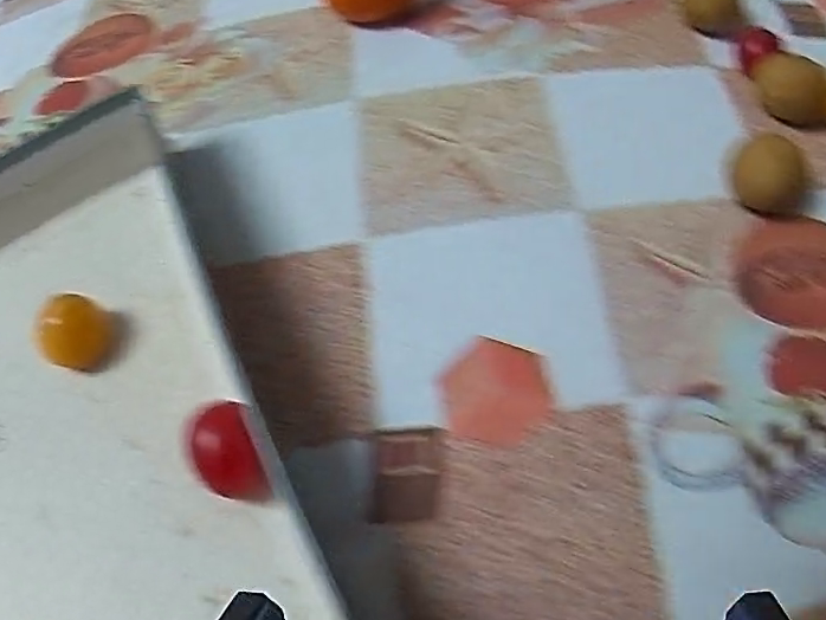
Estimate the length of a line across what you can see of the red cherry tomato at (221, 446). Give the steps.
Physical size ≈ 2.4 cm
Edge pixels: (207, 404), (239, 499)
Size in pixels = sqrt((239 - 207)^2 + (499 - 404)^2) = 100 px
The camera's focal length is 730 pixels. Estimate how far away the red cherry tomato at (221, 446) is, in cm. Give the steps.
Distance = focal length * physical size / size in pixels = 730 * 2.4 / 100 = 17.5 cm
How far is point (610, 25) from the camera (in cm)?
25.2
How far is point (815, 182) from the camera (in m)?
0.222
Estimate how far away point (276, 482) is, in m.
0.152
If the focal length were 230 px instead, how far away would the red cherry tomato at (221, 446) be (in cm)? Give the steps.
Distance = focal length * physical size / size in pixels = 230 * 2.4 / 100 = 5.5 cm
